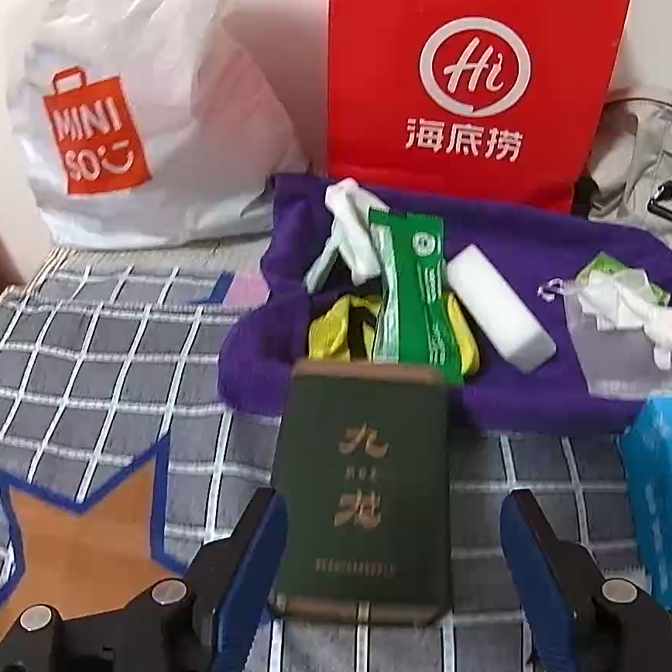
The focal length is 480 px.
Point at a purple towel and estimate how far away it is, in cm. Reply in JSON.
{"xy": [546, 251], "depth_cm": 40.3}
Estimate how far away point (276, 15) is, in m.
0.346
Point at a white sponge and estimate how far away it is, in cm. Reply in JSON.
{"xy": [498, 306], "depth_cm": 29.0}
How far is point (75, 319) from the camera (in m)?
0.307
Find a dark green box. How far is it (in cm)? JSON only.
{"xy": [363, 499], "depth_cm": 19.2}
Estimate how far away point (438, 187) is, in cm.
39.2
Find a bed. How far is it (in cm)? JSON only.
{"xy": [92, 383], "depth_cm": 28.2}
